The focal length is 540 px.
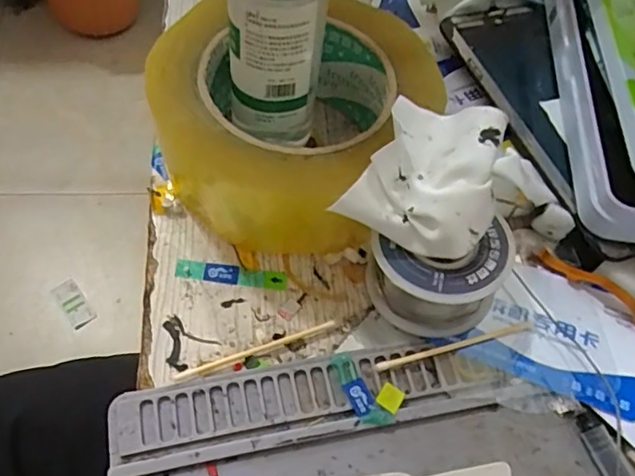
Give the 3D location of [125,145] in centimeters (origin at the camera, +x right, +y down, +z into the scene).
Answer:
(-42.7, -20.4, 120.5)

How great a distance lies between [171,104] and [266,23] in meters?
0.056

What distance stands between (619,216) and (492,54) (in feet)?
0.380

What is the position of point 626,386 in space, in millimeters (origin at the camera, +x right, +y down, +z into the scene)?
(123, 59, 219)

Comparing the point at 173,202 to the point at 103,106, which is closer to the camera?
the point at 173,202

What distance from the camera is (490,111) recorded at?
0.216 metres

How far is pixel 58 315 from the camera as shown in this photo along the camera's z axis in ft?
3.164

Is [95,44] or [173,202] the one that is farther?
[95,44]

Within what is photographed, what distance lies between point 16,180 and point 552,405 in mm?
1209

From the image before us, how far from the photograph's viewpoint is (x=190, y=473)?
0.187 metres

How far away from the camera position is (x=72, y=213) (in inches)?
42.63

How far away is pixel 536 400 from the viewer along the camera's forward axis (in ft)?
0.706

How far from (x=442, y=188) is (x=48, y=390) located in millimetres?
348

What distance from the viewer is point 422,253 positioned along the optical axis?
20.8 centimetres

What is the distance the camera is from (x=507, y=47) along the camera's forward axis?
0.307 metres

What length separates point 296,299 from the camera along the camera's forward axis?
233 mm

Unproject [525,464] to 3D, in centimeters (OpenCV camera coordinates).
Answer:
(7.8, 8.5, 20.2)

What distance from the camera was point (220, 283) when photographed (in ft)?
0.762

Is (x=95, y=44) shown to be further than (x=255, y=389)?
Yes

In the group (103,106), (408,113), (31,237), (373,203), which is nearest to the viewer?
(373,203)

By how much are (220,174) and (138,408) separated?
0.102 metres

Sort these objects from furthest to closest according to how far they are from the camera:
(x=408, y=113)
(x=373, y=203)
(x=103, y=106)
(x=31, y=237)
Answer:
(x=103, y=106) > (x=31, y=237) > (x=408, y=113) > (x=373, y=203)
